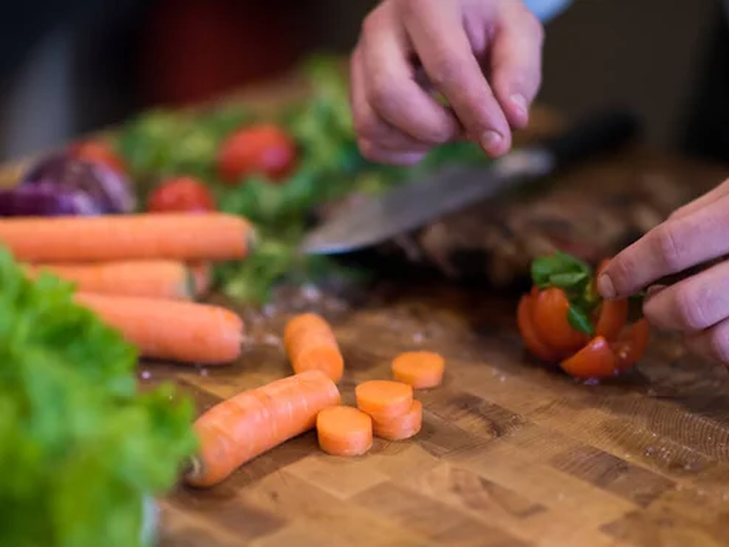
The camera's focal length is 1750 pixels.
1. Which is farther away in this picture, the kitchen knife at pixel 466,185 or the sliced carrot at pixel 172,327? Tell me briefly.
Probably the kitchen knife.
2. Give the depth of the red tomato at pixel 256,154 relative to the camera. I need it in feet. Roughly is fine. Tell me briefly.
About 4 ft from the camera.
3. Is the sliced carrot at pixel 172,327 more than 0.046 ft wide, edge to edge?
Yes
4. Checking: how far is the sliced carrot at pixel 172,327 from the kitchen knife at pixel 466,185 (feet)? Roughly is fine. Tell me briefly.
About 1 ft.
